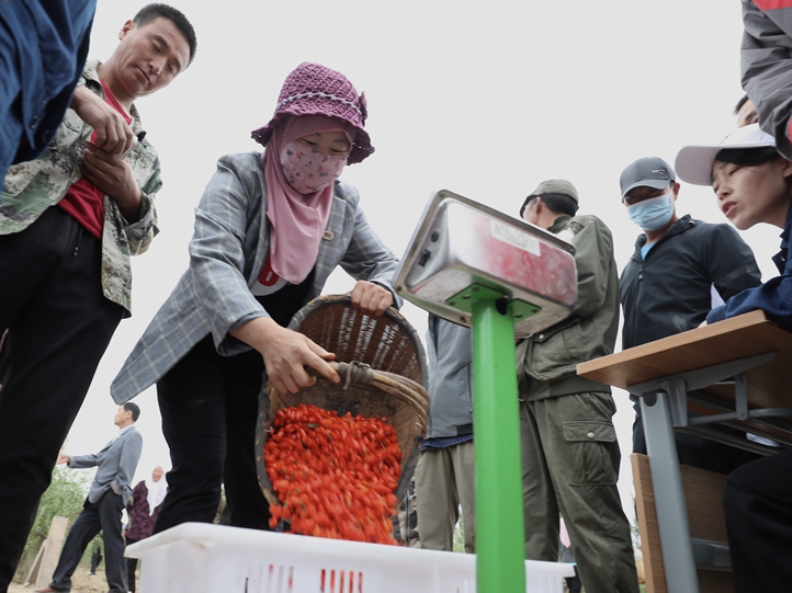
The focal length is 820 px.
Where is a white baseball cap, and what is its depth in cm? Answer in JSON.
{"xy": [706, 154], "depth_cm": 190.1}
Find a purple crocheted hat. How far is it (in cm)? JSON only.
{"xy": [323, 103], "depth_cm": 195.1}
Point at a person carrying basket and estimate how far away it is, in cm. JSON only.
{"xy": [259, 293], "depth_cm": 201.6}
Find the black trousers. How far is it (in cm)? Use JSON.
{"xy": [29, 401], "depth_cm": 162.3}
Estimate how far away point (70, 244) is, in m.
1.709
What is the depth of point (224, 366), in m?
1.960
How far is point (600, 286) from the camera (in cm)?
245.2
